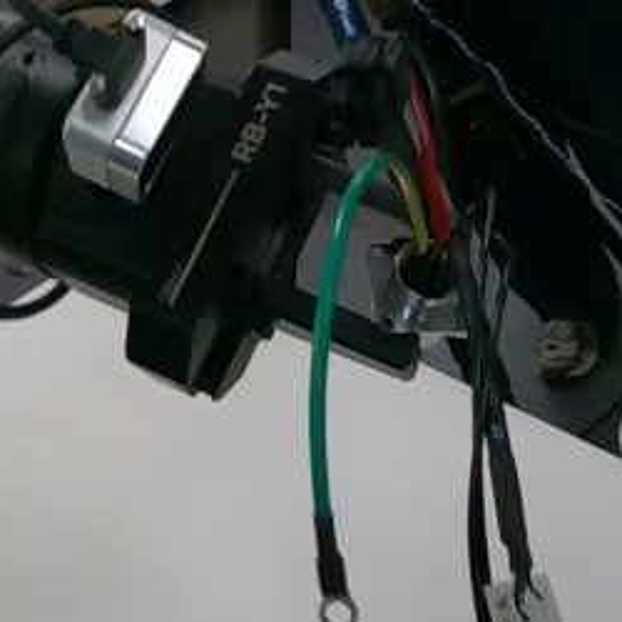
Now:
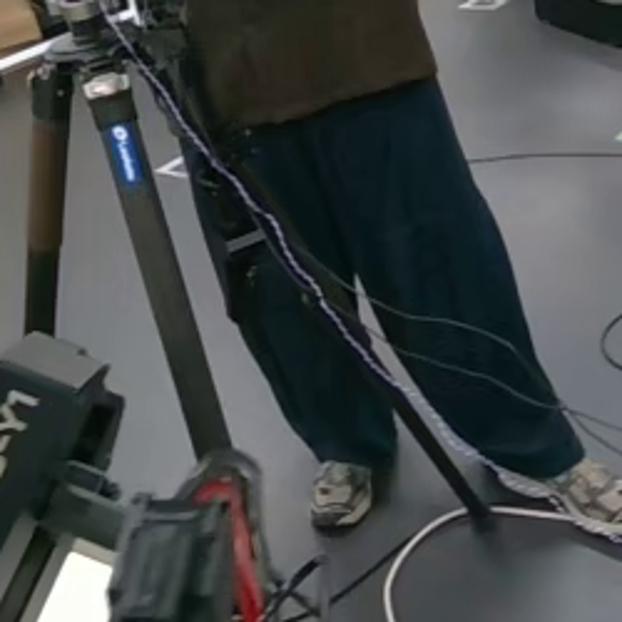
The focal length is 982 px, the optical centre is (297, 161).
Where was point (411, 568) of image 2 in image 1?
out of view
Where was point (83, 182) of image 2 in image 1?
hidden
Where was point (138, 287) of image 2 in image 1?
hidden
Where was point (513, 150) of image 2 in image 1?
out of view
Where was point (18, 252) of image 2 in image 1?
hidden
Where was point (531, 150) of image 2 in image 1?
out of view
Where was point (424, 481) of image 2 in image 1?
out of view
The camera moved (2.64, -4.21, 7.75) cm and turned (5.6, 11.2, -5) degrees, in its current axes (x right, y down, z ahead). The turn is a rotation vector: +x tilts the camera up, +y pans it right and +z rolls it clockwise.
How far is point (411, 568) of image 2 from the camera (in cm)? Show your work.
In image 1: out of view, so can't triangulate
Estimated depth ≈ 161.2 cm
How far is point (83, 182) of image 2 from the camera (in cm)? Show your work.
In image 1: hidden, so can't triangulate
Estimated depth ≈ 367.0 cm
